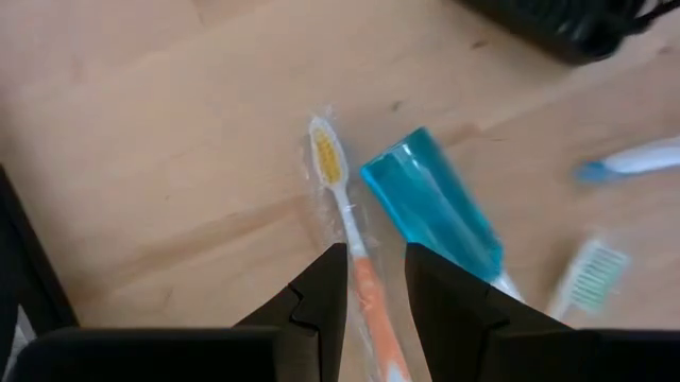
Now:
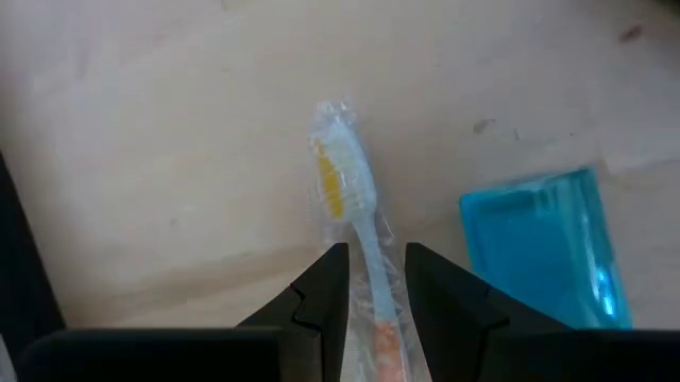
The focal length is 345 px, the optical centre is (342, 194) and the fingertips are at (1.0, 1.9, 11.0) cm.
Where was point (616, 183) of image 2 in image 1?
[484, 138]
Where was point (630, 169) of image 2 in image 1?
[491, 127]
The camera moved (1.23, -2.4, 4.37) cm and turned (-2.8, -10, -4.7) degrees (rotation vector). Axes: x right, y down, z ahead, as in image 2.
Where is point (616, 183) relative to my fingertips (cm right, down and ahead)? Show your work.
Match in image 1: (484, 138)
Lens distortion: small
With the camera's turn undone = (484, 138) rotated by (2.8, 10, 4.7) degrees = (568, 130)
Parallax in y = 130 - 183 = -53 px
Pixels from centre = 130 - 194 = -64 px
Depth = (focal length * move down - pixels from centre * move ahead) / parallax = (345 * (-2.4) - (-64) * 4.37) / (-53) = (-828 - (-279.68)) / (-53) = -548.32 / (-53) = 10.3 cm
Right of the camera = (x - centre x) * depth / focal length = (616 - 342) * 10.3 / 345 = 8.2 cm
Down from the camera = (y - centre y) * depth / focal length = (183 - 194) * 10.3 / 345 = -0.3 cm
From the fingertips = (right, down, depth) - fingertips = (8.2, -0.3, 10.3) - (1.0, 1.9, 11.0) = (7.2, -2.2, -0.7) cm
Between the fingers? no
